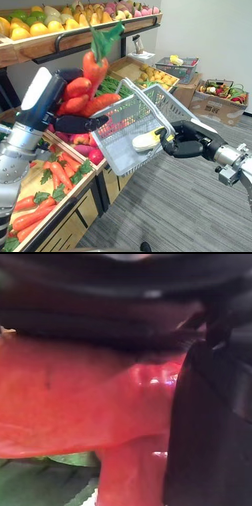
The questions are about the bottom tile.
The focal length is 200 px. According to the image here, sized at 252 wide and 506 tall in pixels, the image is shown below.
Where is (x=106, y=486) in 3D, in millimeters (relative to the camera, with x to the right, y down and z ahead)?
(-7, 38, 68)

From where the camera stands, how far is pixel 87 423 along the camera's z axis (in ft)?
0.201

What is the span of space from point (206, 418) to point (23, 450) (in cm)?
5.6

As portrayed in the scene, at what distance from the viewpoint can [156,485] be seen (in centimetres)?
6.8

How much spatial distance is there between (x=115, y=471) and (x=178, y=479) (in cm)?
2.1

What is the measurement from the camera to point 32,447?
63mm

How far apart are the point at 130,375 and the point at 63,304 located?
26 millimetres

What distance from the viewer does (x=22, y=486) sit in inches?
3.20

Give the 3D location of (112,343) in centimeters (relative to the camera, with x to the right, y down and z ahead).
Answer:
(-0.5, -1.2, 6.6)

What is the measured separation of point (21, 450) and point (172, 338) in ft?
0.193

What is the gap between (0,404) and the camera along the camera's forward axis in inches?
2.35

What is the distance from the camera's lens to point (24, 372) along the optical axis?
0.060 metres

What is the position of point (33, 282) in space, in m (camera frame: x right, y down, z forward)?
(-0.020, -0.021, 0.046)

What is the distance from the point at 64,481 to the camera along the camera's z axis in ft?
0.270

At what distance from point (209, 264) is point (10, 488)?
0.101 metres

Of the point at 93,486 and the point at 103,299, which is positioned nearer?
the point at 103,299

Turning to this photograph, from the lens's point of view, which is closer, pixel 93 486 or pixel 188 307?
pixel 188 307

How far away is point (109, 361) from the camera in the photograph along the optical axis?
6.3 cm

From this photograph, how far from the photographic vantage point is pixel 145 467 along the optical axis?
0.067 m
